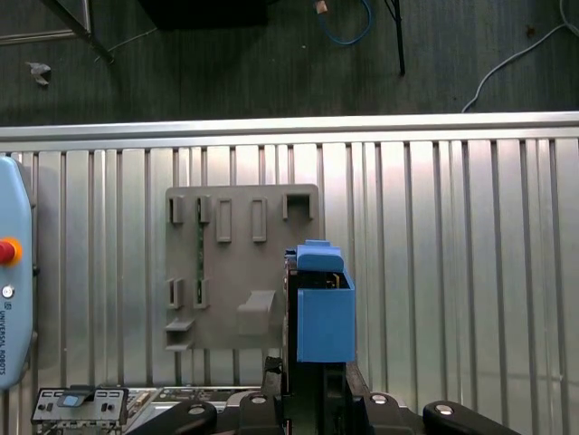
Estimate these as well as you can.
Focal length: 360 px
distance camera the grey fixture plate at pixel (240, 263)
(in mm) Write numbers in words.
four hundred seventy-six millimetres
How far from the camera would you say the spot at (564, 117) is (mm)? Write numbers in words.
four hundred eighty-four millimetres
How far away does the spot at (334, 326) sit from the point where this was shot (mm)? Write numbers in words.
one hundred eighteen millimetres
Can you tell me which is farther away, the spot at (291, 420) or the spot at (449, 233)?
the spot at (449, 233)
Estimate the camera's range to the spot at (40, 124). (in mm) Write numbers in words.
one thousand three hundred twenty millimetres
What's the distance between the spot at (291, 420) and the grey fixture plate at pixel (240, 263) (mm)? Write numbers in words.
three hundred fifty-seven millimetres
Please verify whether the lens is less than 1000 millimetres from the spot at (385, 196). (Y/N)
Y
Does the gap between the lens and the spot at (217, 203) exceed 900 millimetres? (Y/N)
N
